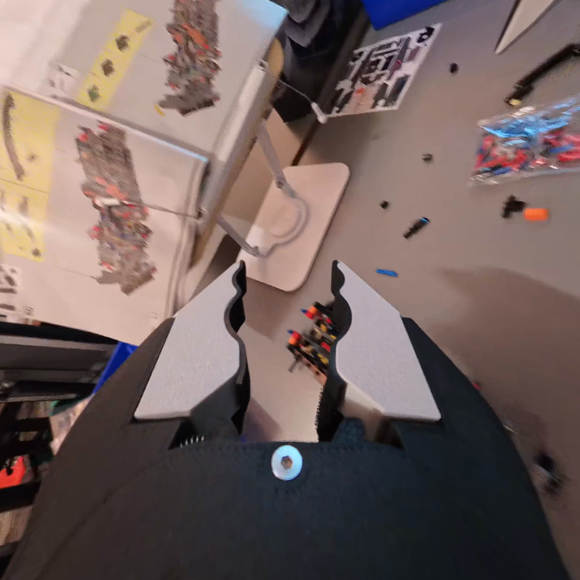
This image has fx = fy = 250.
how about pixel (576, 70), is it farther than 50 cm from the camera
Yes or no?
No.
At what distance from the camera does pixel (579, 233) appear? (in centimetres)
Around 22.1 cm.
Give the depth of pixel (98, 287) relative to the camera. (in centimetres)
Maybe 26.6 cm.
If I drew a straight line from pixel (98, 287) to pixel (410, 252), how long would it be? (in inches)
Roughly 13.9 in.
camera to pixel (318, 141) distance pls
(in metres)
That's 0.459 m.
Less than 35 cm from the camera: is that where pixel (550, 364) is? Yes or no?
Yes.
